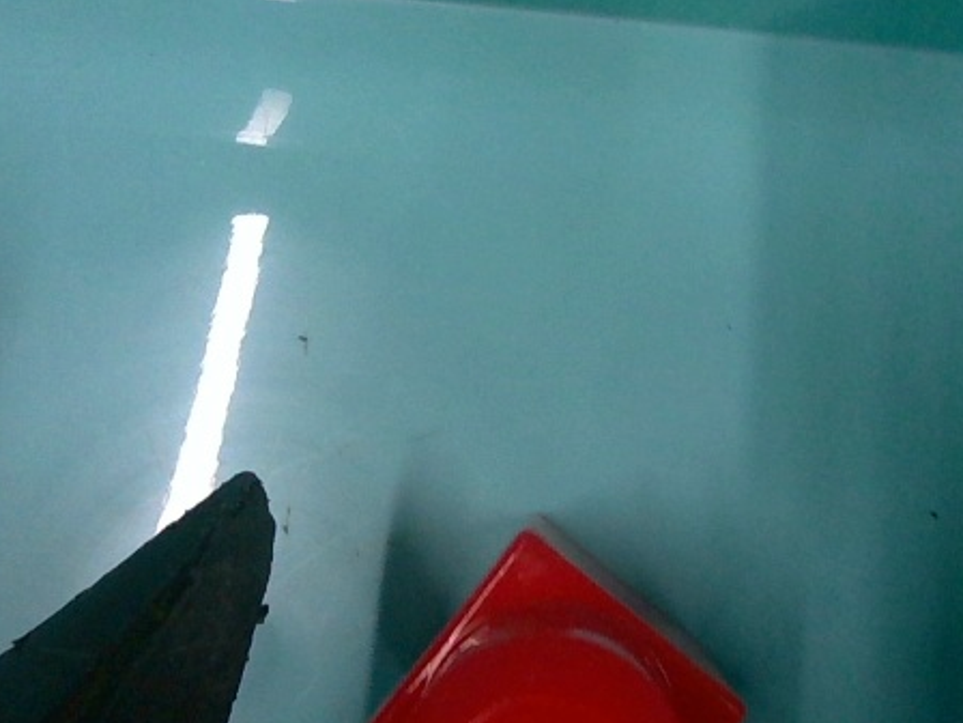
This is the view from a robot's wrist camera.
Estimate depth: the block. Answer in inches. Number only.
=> 2.9
